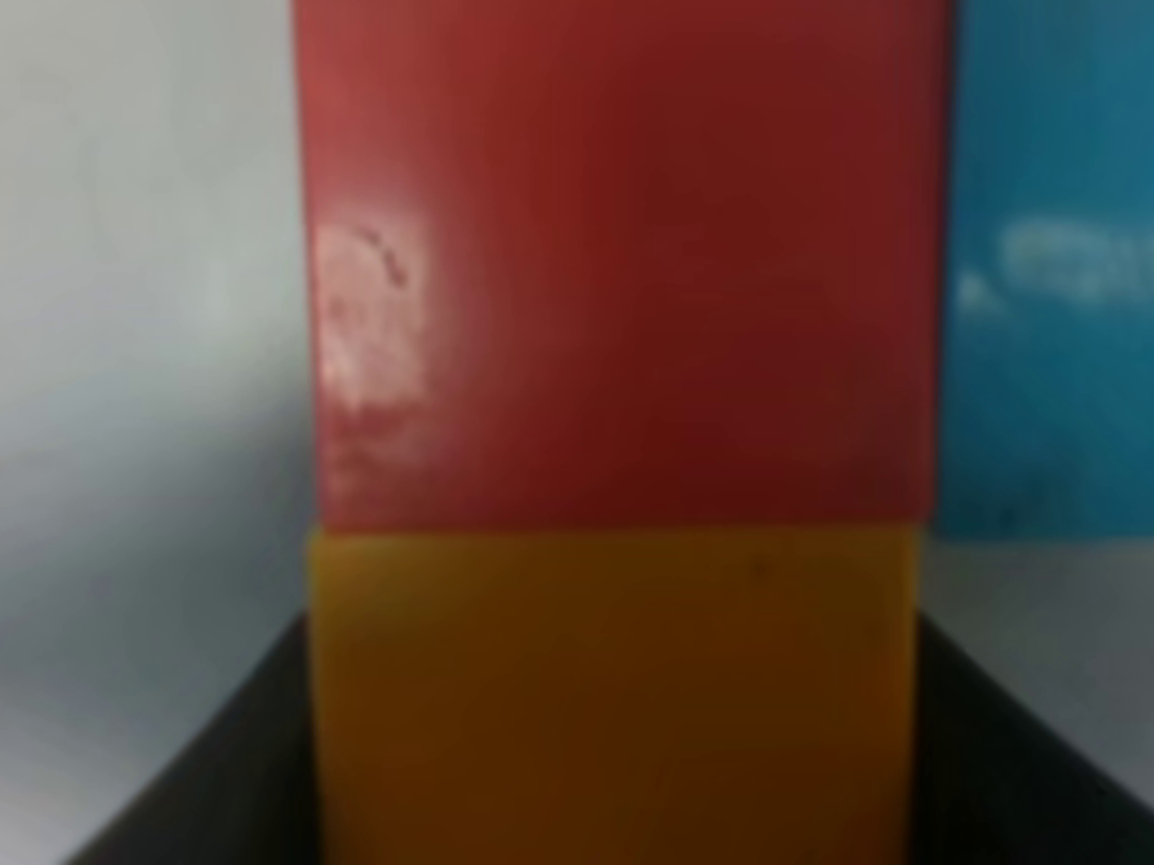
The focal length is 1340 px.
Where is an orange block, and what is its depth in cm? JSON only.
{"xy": [619, 710], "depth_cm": 9.5}
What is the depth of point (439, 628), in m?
0.094
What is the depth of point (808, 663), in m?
0.094
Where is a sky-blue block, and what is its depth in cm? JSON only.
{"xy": [1095, 219], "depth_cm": 9.3}
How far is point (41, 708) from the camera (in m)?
0.103
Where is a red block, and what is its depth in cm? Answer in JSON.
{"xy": [619, 201], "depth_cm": 8.9}
